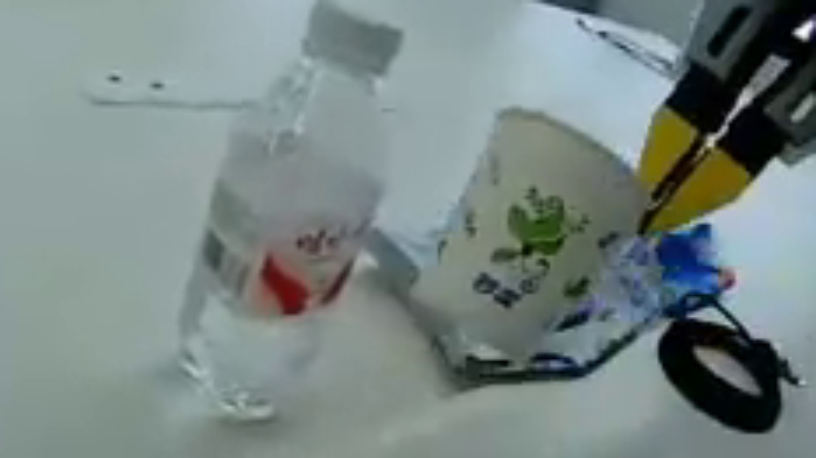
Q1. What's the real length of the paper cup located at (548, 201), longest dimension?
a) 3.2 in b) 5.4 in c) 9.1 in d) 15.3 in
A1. a

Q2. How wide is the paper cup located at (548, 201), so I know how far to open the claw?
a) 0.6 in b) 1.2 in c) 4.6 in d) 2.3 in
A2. d

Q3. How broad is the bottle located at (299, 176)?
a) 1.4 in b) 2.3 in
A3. b

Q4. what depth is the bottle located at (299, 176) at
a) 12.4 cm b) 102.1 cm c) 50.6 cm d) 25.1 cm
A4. d

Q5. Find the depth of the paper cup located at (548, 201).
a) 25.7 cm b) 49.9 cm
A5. a

